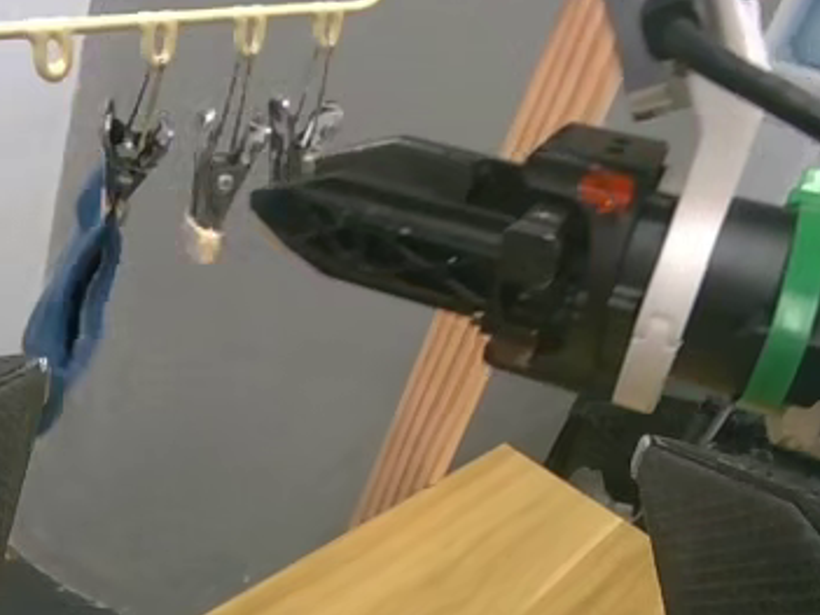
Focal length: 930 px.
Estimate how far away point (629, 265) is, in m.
0.216
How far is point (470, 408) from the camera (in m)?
0.605
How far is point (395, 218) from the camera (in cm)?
22.7
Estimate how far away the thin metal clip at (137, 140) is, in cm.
22.2
